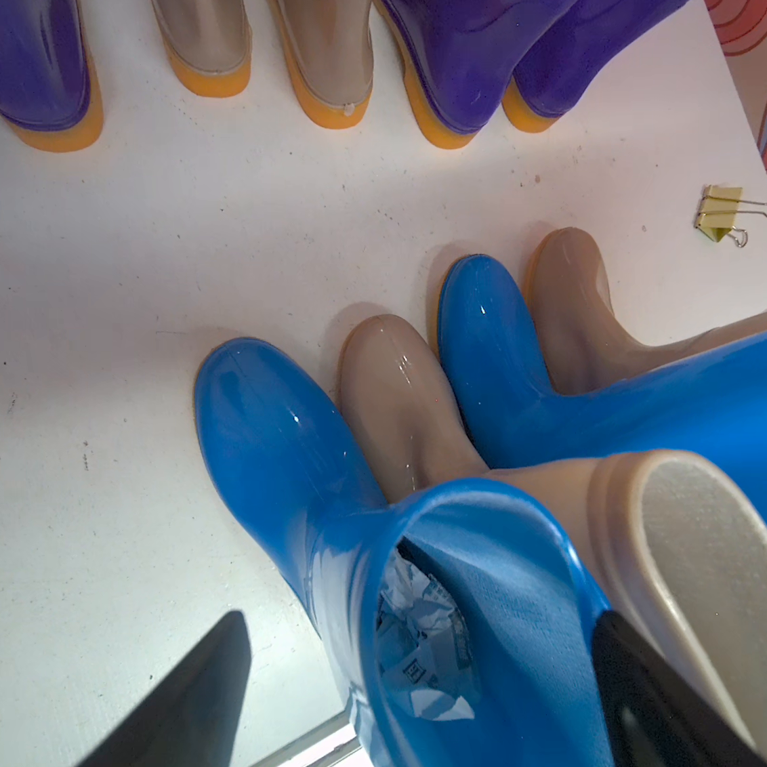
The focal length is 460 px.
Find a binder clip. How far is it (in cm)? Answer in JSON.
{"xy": [721, 200], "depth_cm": 49.4}
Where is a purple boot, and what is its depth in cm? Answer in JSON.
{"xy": [616, 11], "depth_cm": 32.2}
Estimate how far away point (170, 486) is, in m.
0.307
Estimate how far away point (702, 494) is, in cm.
11.0
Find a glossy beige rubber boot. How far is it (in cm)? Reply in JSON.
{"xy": [201, 17], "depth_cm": 27.8}
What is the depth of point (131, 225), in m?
0.320
